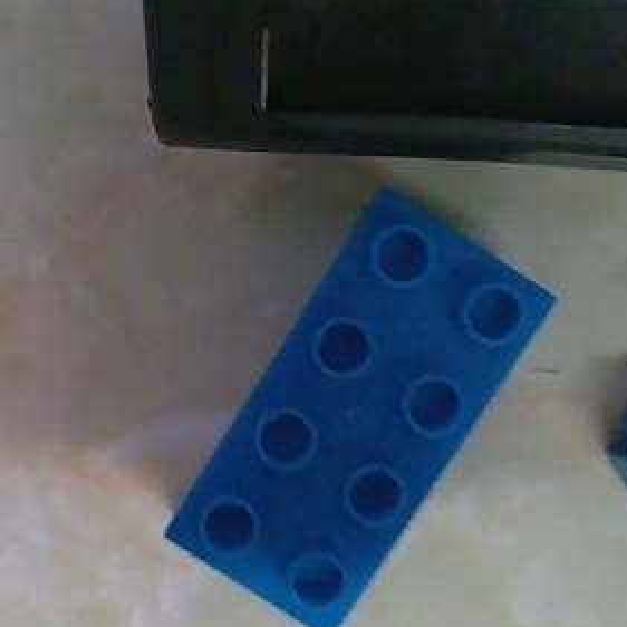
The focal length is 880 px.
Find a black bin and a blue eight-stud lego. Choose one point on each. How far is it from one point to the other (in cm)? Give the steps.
Black bin: at (527, 23), depth ≈ 10.7 cm
Blue eight-stud lego: at (360, 413), depth ≈ 13.4 cm
Offset across the image ≈ 5.0 cm
Depth offset = 13.4 − 10.7 = 2.7 cm
Straight-line distance = √(offset across the image² + depth offset²) = √(5.0² + 2.7²) = 5.7 cm
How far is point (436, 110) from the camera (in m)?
0.12
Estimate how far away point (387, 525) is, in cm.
13.7
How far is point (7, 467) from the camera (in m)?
0.16
